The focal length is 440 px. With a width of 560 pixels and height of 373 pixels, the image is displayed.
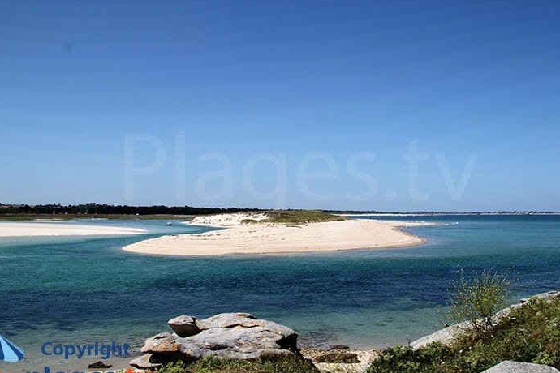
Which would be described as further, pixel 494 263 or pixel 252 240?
pixel 252 240

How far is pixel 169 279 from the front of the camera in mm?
29677

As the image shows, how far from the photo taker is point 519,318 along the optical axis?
12.8m

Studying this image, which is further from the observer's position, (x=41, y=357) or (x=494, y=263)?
(x=494, y=263)

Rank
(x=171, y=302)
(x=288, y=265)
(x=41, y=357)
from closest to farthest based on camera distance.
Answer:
1. (x=41, y=357)
2. (x=171, y=302)
3. (x=288, y=265)

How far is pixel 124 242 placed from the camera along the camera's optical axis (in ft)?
204

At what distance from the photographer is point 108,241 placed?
2576 inches

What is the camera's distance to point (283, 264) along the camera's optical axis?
3681 centimetres

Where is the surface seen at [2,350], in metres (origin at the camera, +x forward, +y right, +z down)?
(13.56, -8.53, 5.05)

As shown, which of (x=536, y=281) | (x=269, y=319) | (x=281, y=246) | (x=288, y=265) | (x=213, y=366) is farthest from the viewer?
(x=281, y=246)

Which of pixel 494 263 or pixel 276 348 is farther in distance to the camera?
pixel 494 263

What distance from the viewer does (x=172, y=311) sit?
66.1 feet

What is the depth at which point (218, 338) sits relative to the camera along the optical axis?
11971mm

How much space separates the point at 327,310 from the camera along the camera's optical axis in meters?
20.4

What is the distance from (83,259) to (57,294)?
18283 mm

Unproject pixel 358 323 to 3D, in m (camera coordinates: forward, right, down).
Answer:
(17.94, 3.20, 5.63)

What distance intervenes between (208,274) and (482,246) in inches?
1609

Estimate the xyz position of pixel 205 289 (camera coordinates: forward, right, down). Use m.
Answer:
(25.64, -4.32, 6.04)

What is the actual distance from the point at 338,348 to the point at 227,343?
4567mm

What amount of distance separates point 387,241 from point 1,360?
5134cm

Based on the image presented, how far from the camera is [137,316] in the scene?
19.2 metres

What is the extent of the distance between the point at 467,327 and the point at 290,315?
8632mm

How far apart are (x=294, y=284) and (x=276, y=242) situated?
90.4 feet
